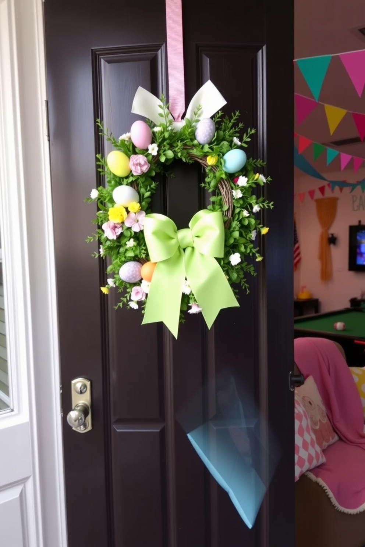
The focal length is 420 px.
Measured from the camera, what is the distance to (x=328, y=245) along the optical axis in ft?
23.5

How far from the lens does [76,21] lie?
1.29m

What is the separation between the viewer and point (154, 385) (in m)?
1.37

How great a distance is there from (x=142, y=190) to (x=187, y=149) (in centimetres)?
17

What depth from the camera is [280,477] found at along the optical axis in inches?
56.4

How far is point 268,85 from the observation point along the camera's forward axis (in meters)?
1.31

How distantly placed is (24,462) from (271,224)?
116cm

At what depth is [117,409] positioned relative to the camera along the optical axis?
1.39 meters

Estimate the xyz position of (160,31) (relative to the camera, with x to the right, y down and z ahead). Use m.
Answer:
(-0.07, -0.73, 1.27)

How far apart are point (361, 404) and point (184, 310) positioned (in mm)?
1868

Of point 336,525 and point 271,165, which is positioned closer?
point 271,165

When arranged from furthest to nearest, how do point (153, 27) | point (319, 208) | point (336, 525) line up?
point (319, 208) → point (336, 525) → point (153, 27)

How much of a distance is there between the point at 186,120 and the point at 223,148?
136mm

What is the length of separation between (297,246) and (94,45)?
21.7ft

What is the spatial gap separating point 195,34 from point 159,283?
0.76 metres

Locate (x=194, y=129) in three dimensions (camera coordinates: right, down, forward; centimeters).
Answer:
(3, -40, 117)

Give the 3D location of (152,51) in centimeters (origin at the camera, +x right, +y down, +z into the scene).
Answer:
(-9, -67, 128)

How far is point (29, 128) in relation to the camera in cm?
139

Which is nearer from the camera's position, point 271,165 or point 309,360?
point 271,165

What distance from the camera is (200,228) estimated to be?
1114mm

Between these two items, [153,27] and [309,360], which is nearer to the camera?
[153,27]

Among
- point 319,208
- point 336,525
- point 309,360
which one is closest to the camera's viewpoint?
point 336,525

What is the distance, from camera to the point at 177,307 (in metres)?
1.14
